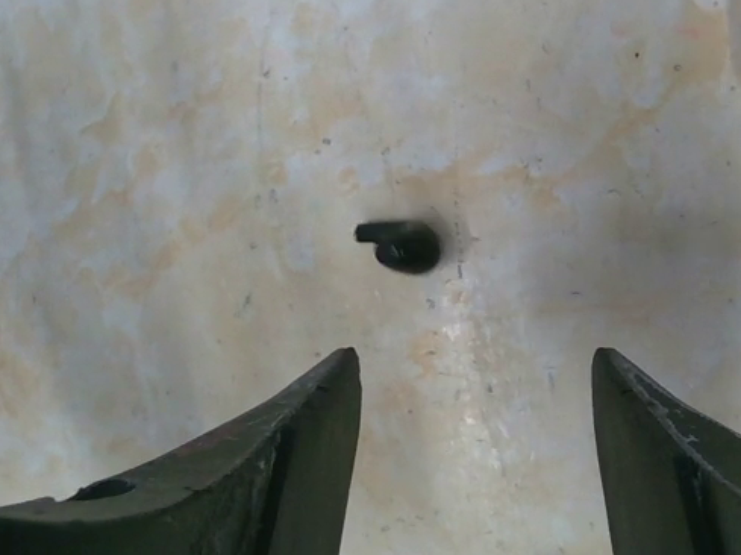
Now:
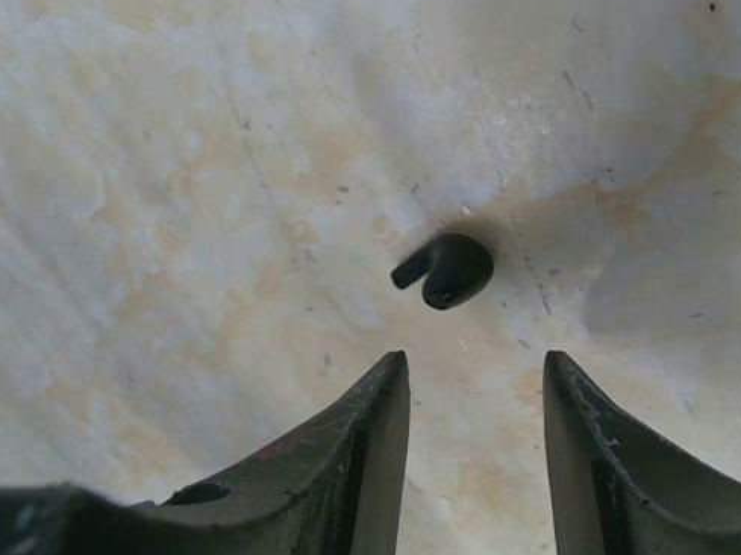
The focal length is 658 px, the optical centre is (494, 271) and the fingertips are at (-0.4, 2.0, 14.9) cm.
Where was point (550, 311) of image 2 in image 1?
[462, 275]
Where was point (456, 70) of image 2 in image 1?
[450, 63]
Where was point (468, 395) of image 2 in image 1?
[366, 350]
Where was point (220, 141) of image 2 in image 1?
[237, 82]
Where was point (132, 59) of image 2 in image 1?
[193, 2]
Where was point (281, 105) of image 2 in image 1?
[302, 63]
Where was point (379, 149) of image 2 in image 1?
[369, 113]
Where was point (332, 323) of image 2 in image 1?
[267, 263]
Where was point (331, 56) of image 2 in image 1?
[358, 34]
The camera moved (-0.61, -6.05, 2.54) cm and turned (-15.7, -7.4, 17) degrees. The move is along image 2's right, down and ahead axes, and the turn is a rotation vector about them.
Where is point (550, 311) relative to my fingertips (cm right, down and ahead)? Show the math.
Same point in image 1: (462, 275)
Lens distortion: small
Without the rotation = (462, 275) rotated by (15.7, 7.4, -17) degrees = (522, 89)
Parallax in y = 89 − 311 = -222 px
Pixels from centre = 89 − 271 = -182 px
Depth = (focal length × move down − pixels from centre × move ahead) / parallax = (658 × (-6.05) − (-182) × 2.54) / (-222) = (-3980.9 − (-462.28)) / (-222) = -3518.62 / (-222) = 15.8 cm
Right of the camera = (x − centre x) × depth / focal length = (550 − 494) × 15.8 / 658 = 1.3 cm
Down from the camera = (y − centre y) × depth / focal length = (311 − 271) × 15.8 / 658 = 1.0 cm
From the fingertips = (right, down, depth) − fingertips = (1.3, 1.0, 15.8) − (-0.4, 2.0, 14.9) = (1.7, -1.0, 0.9) cm
Between the fingers? maybe
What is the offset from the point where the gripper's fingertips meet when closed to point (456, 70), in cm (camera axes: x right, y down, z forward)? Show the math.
Same point in image 1: (450, 63)
Lens distortion: small
Without the rotation = (450, 63) rotated by (15.7, 7.4, -17) degrees = (439, -142)
Parallax in y = -142 − 70 = -212 px
Pixels from centre = -142 − 271 = -413 px
Depth = (focal length × move down − pixels from centre × move ahead) / parallax = (658 × (-6.05) − (-413) × 2.54) / (-212) = (-3980.9 − (-1049.02)) / (-212) = -2931.88 / (-212) = 13.8 cm
Right of the camera = (x − centre x) × depth / focal length = (456 − 494) × 13.8 / 658 = -0.8 cm
Down from the camera = (y − centre y) × depth / focal length = (70 − 271) × 13.8 / 658 = -4.2 cm
From the fingertips = (right, down, depth) − fingertips = (-0.8, -4.2, 13.8) − (-0.4, 2.0, 14.9) = (-0.4, -6.2, -1.1) cm
Between the fingers? no
